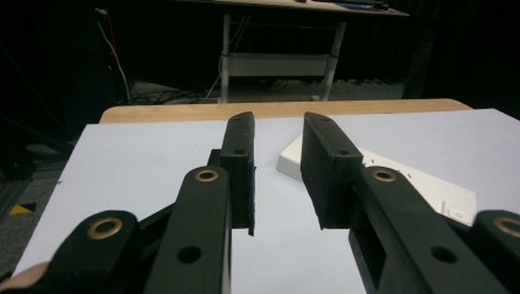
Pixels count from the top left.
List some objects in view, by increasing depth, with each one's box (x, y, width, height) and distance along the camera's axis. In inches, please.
white power strip: [277, 136, 200, 89]; 11.4 in
white metal desk: [221, 0, 186, 103]; 69.7 in

